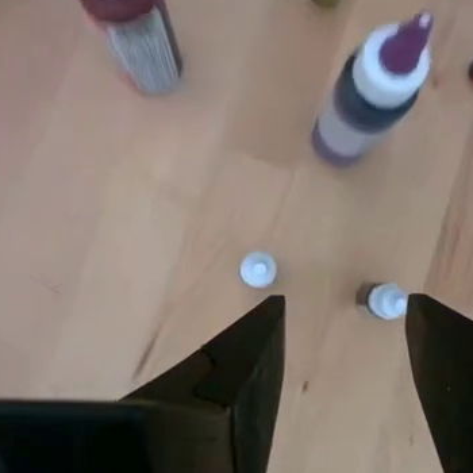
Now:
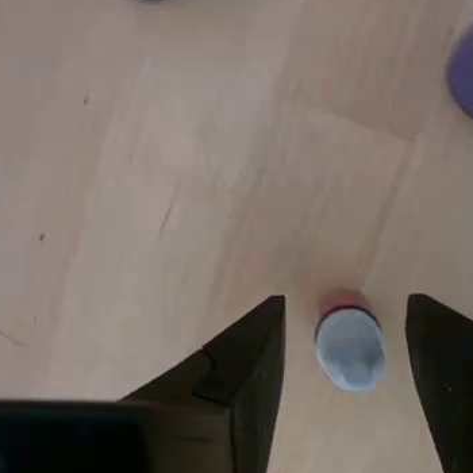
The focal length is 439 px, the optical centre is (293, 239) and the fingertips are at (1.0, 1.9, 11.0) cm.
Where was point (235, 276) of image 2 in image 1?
[193, 246]
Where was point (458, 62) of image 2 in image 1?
[314, 133]
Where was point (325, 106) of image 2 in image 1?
[247, 153]
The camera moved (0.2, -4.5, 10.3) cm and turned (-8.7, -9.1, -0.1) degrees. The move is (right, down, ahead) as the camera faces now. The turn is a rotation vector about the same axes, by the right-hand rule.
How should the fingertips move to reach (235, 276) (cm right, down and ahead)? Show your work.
In image 1: (193, 246)
Lens distortion: small
With the camera's turn undone = (193, 246) rotated by (8.7, 9.1, 0.1) degrees = (264, 179)
Parallax in y = 179 - 276 = -97 px
Pixels from centre = 179 - 239 = -60 px
Depth = (focal length * move down - pixels from centre * move ahead) / parallax = (439 * (-4.5) - (-60) * 10.3) / (-97) = (-1975.5 - (-618)) / (-97) = -1357.5 / (-97) = 14.0 cm
Right of the camera = (x - centre x) * depth / focal length = (235 - 293) * 14.0 / 439 = -1.8 cm
Down from the camera = (y - centre y) * depth / focal length = (276 - 239) * 14.0 / 439 = 1.2 cm
From the fingertips = (right, down, depth) - fingertips = (-1.8, 1.2, 14.0) - (1.0, 1.9, 11.0) = (-2.8, -0.7, 3.0) cm
Between the fingers? no
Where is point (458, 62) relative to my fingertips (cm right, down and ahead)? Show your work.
In image 1: (314, 133)
Lens distortion: small
With the camera's turn undone = (314, 133) rotated by (8.7, 9.1, 0.1) degrees = (388, 56)
Parallax in x = 388 - 458 = -70 px
Pixels from centre = 388 - 293 = 95 px
Depth = (focal length * move right - pixels from centre * move ahead) / parallax = (439 * 0.2 - 95 * 10.3) / (-70) = (87.8 - 978.5) / (-70) = -890.7 / (-70) = 12.7 cm
Right of the camera = (x - centre x) * depth / focal length = (458 - 293) * 12.7 / 439 = 4.8 cm
Down from the camera = (y - centre y) * depth / focal length = (62 - 239) * 12.7 / 439 = -5.1 cm
From the fingertips = (right, down, depth) - fingertips = (4.8, -5.1, 12.7) - (1.0, 1.9, 11.0) = (3.8, -7.0, 1.7) cm
Between the fingers? no
